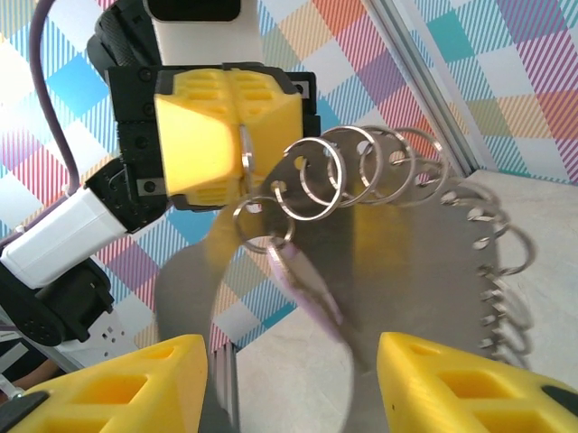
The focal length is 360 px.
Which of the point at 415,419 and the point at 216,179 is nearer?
the point at 415,419

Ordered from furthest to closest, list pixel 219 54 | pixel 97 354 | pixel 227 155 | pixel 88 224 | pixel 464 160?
pixel 464 160 → pixel 97 354 → pixel 88 224 → pixel 219 54 → pixel 227 155

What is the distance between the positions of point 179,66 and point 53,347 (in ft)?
1.326

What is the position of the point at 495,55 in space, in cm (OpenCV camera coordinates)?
(35.2, -27.1, 58.7)

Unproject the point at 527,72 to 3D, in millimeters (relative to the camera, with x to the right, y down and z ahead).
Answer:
(383, -229, 554)

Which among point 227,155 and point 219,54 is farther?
point 219,54

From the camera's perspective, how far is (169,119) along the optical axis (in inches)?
4.48

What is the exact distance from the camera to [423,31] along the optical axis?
2.301 feet

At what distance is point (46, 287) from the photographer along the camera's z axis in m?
0.400

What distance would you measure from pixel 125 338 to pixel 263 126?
46.7 centimetres

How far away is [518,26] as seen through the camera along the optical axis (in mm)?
517

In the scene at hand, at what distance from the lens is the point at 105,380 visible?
0.233ft

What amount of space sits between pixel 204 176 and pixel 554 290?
529mm

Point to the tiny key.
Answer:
(305, 290)

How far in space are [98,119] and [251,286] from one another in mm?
492

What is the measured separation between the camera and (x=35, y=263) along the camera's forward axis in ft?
1.172

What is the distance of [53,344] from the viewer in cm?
39.8

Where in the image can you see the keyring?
(361, 171)

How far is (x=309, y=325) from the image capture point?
737 millimetres
